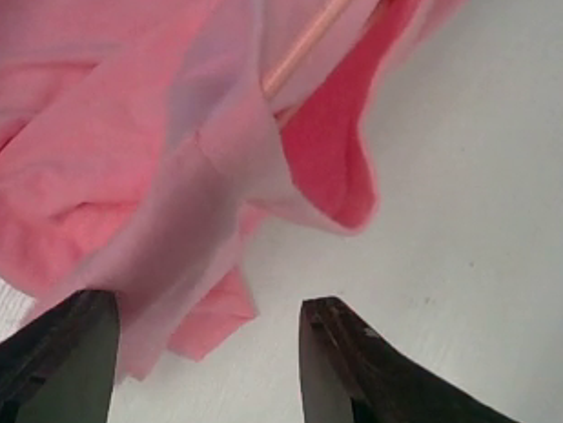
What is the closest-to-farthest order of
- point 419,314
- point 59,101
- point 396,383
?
point 396,383, point 59,101, point 419,314

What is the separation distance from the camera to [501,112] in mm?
457

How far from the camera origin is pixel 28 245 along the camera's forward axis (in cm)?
41.1

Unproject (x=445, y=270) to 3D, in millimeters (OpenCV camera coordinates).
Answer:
(102, 37, 454)

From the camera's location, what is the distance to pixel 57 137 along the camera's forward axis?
41.5 cm

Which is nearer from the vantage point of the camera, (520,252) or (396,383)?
(396,383)

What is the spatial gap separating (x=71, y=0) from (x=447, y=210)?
0.868 feet

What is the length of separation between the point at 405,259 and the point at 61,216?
0.698 ft

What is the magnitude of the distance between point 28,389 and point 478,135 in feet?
1.325

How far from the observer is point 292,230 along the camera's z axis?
443 mm

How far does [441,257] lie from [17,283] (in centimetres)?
26.1

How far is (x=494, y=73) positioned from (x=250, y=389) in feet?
0.817

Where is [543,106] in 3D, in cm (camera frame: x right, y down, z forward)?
(16.4, -6.6, 46.0)

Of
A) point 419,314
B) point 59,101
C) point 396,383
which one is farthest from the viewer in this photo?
point 419,314

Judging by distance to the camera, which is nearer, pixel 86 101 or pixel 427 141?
pixel 86 101

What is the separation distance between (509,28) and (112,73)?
0.816ft

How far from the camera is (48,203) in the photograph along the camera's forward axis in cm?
41.1

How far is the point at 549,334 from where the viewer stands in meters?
0.460

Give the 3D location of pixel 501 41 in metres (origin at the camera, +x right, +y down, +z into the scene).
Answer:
(0.137, -0.107, 0.457)

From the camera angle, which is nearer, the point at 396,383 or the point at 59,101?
the point at 396,383

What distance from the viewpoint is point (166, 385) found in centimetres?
43.5

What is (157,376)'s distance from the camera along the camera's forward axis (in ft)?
1.425

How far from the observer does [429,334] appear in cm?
45.2
